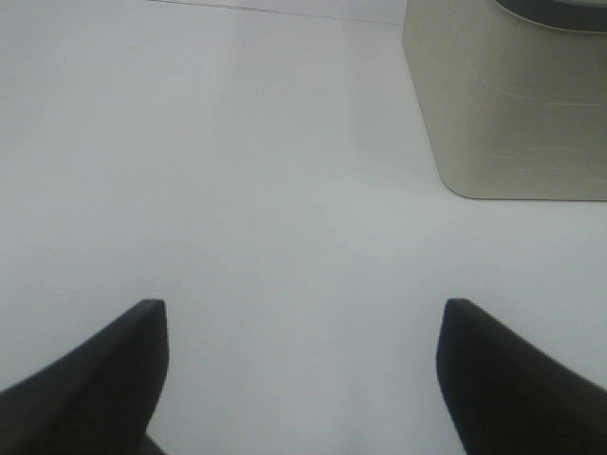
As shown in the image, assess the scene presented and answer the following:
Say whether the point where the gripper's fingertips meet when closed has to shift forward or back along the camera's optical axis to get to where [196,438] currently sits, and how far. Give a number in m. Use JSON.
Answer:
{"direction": "forward", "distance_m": 0.202}

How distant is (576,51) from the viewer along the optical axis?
32.6cm

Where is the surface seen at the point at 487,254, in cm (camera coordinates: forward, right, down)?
(42.1, 16.2, 3.8)

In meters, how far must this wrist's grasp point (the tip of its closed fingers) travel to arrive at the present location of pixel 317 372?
0.25

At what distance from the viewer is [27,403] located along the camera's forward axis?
0.07 meters

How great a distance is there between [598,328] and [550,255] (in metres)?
0.07

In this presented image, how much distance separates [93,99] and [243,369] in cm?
35.5

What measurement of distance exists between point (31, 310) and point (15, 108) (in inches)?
10.10

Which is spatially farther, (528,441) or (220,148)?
(220,148)

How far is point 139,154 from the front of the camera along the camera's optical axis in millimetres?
482

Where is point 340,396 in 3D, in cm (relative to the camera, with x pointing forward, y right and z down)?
(34.2, 2.7, 13.3)

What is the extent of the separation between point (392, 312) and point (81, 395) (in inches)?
12.97

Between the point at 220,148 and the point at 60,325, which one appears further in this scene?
the point at 220,148

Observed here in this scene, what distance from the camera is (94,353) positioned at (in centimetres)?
8.9

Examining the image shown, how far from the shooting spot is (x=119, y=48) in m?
0.59

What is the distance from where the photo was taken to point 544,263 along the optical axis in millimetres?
418

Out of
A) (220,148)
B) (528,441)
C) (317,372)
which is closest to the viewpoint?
(528,441)

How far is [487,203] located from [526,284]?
3.50 inches

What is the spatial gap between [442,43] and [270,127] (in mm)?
191

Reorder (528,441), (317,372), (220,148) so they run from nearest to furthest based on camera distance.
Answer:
1. (528,441)
2. (317,372)
3. (220,148)

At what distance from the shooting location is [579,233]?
438mm

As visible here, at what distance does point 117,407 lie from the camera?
0.297ft

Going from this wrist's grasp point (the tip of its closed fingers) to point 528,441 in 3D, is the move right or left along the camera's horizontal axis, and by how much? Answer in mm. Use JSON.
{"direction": "right", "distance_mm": 37}

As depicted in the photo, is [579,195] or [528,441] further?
[579,195]

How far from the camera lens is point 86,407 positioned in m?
0.08

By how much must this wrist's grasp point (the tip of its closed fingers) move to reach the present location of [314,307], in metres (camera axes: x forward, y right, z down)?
(0.263, 0.008, 0.047)

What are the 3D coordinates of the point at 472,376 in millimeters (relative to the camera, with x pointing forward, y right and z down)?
(101, 36, 35)
